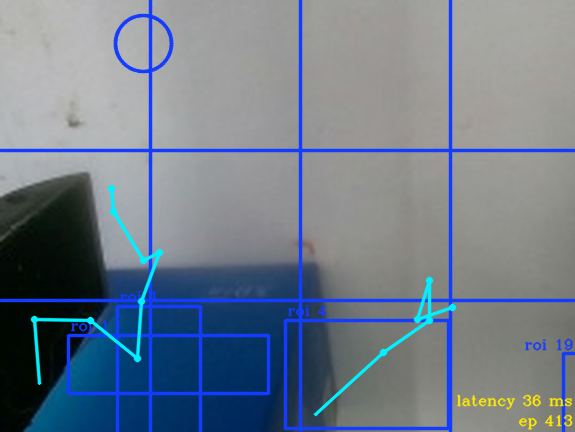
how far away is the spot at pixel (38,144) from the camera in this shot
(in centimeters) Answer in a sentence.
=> The distance between the lens and the spot at pixel (38,144) is 31.3 cm.
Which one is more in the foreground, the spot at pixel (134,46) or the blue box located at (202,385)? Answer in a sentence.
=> Between the spot at pixel (134,46) and the blue box located at (202,385), the one more in the foreground is the blue box located at (202,385).
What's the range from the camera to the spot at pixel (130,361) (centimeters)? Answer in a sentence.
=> The distance between the lens and the spot at pixel (130,361) is 25.2 cm.
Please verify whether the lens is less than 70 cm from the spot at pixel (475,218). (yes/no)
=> Yes.
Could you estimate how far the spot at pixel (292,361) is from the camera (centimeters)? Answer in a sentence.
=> Looking through the camera, the spot at pixel (292,361) is about 24.3 cm away.
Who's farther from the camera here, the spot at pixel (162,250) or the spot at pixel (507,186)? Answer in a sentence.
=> Between the spot at pixel (507,186) and the spot at pixel (162,250), the one that lies farther from the camera is the spot at pixel (162,250).
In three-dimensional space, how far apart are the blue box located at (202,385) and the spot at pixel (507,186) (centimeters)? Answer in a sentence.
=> The direct distance between the blue box located at (202,385) and the spot at pixel (507,186) works out to 16.7 cm.
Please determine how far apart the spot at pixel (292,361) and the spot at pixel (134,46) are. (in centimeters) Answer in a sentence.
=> The direct distance between the spot at pixel (292,361) and the spot at pixel (134,46) works out to 16.7 cm.
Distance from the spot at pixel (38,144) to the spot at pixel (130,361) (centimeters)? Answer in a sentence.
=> Going straight from the spot at pixel (130,361) to the spot at pixel (38,144) covers 13.4 cm.
